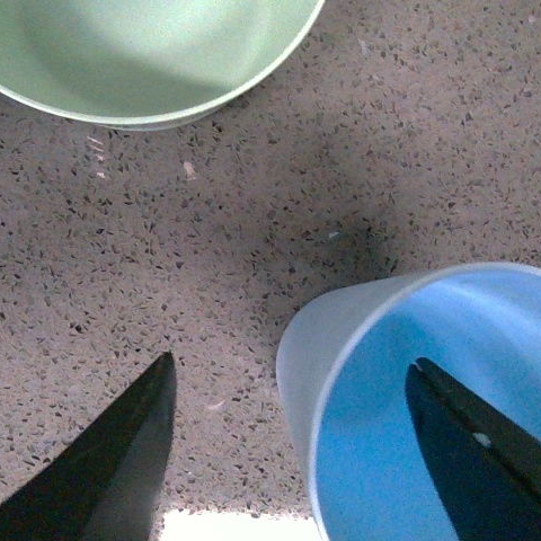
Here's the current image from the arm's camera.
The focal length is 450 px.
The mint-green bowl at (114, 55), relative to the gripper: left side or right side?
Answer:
Left.
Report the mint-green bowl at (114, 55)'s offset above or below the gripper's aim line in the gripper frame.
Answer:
Up: 58mm.
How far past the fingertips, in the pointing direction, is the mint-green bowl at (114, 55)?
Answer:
96mm.
